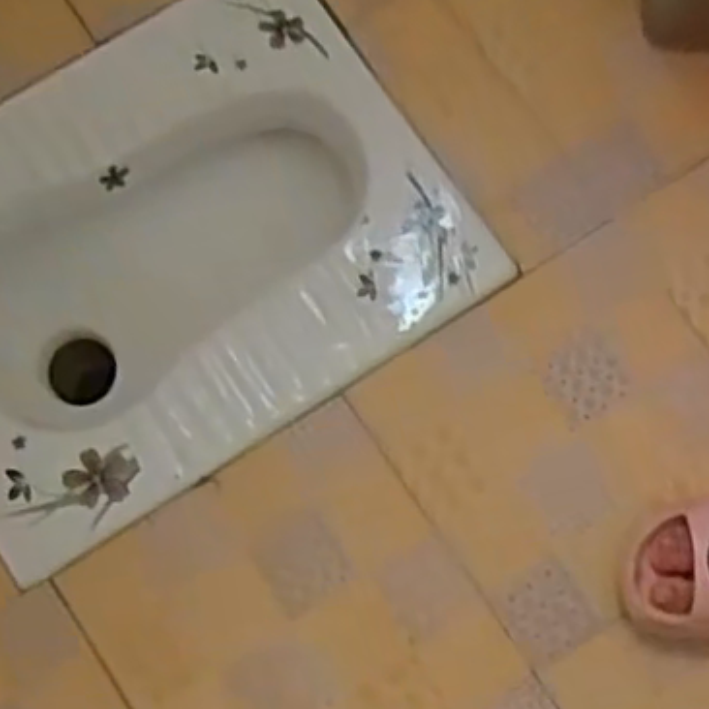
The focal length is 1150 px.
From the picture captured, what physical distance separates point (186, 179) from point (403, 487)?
35.0cm

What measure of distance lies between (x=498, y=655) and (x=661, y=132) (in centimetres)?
49.0

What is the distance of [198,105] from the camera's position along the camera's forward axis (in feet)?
3.43

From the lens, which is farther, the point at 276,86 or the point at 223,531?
the point at 276,86

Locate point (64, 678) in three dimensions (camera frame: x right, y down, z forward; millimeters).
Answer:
(-235, 263, 914)

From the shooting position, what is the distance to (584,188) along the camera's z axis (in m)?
1.04

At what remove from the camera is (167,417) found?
97.7 centimetres

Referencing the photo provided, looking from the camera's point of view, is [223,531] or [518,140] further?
[518,140]

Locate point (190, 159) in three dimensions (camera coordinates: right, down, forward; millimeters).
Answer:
(-149, -176, 1065)

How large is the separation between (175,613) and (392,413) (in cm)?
24.9

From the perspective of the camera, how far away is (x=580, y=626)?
95.0cm

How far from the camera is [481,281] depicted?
102.0 cm

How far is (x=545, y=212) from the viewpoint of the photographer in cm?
103.6

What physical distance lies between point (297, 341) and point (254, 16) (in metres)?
0.29

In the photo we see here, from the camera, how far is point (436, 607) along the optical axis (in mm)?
948

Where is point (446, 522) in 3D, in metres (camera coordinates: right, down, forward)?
(0.078, 0.143, 0.969)

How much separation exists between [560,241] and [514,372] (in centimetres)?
12.7

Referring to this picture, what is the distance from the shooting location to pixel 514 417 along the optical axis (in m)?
1.00

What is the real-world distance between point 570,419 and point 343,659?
0.29m

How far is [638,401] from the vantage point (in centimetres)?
101.3
